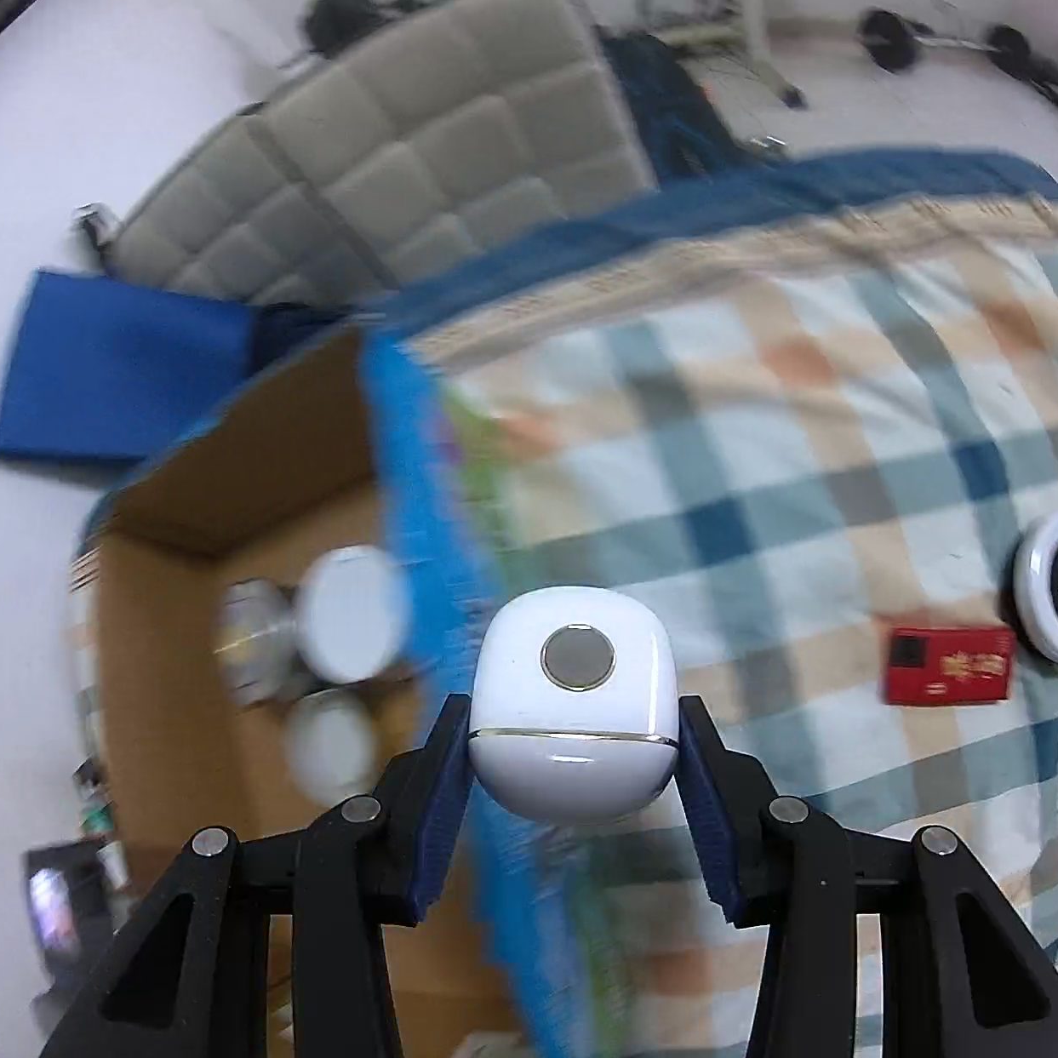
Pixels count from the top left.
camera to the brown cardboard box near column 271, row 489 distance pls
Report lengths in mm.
248
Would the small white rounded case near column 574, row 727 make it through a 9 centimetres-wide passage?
yep
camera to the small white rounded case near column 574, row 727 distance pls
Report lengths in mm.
103
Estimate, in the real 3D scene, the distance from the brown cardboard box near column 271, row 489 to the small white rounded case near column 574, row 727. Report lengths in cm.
22.8
